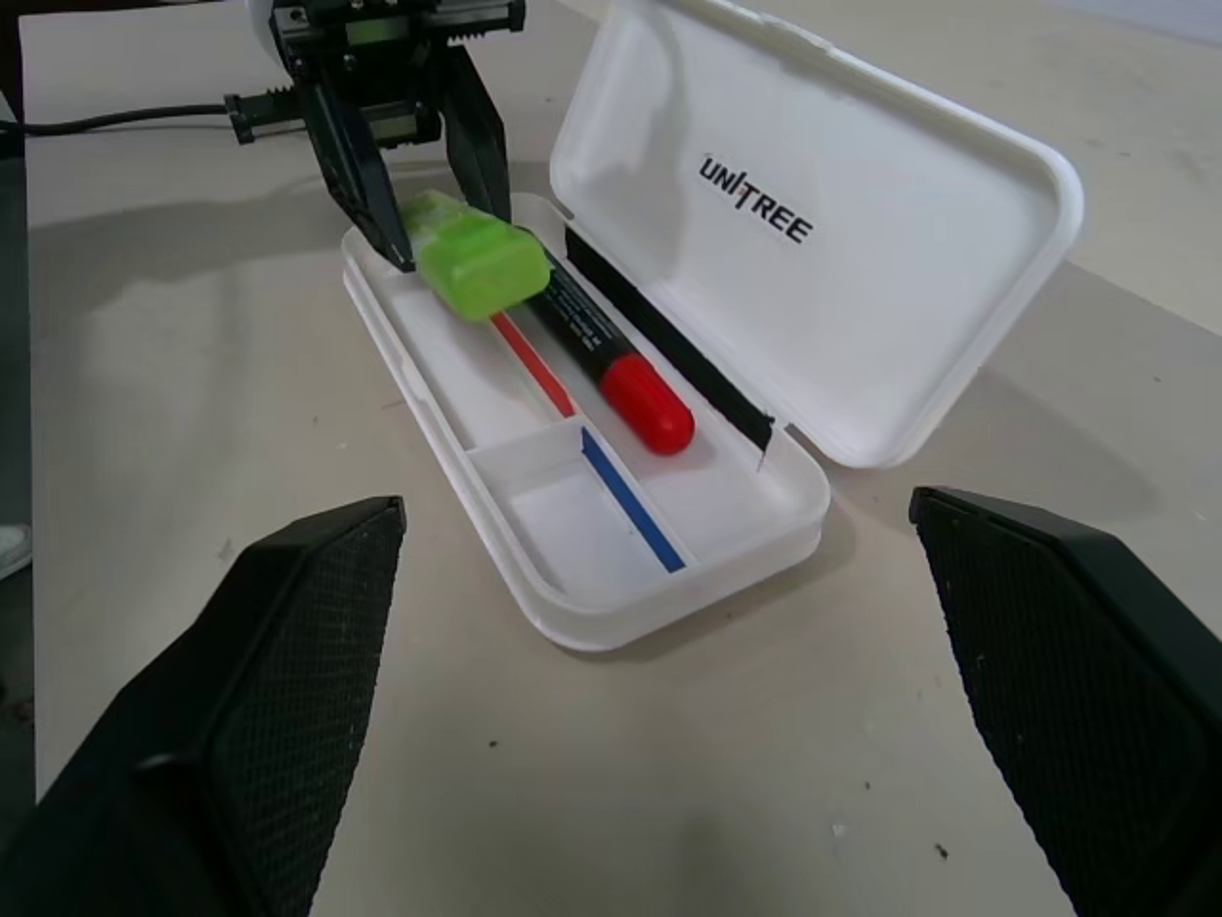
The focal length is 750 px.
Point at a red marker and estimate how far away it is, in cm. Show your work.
Position in the image: (613, 373)
Endpoints: (590, 373), (627, 341)
Size in pixels = sqrt((627 - 590)^2 + (373 - 341)^2) = 49 px
Physical size ≈ 1.6 cm
Distance = focal length * physical size / size in pixels = 750 * 1.6 / 49 = 24.5 cm
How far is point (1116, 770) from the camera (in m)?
0.063
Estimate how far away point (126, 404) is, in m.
0.247
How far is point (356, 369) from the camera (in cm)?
25.8
